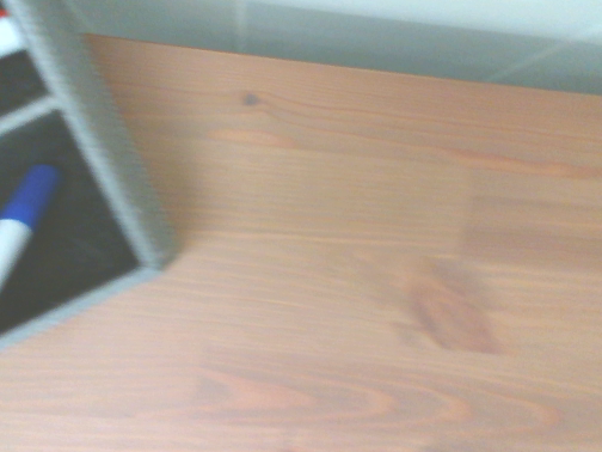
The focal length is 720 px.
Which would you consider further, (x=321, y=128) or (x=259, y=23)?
(x=259, y=23)

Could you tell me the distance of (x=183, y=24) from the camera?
45.7cm

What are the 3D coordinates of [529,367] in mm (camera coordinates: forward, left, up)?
(359, -111, -69)

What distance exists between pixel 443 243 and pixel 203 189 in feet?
0.388

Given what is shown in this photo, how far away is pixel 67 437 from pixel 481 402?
0.648 feet

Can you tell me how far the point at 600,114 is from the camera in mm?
352

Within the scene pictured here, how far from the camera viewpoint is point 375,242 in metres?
0.349

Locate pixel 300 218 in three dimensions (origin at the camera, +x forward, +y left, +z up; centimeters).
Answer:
(34.6, 0.0, 0.4)

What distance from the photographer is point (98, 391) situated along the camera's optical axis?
34.3 centimetres

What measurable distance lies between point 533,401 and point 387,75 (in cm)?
17.3

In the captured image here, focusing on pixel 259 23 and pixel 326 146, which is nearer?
pixel 326 146

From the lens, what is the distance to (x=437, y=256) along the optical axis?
35.2 cm

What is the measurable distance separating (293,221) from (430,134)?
78 millimetres

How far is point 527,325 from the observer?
1.172 ft

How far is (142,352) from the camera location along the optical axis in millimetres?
343

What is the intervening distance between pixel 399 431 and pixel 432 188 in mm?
119

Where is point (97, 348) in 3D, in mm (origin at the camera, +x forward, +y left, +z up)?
(341, 95, -57)

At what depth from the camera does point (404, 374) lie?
1.162 ft

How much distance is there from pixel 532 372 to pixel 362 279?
9.5cm

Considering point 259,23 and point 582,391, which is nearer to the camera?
point 582,391

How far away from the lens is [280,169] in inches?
13.52
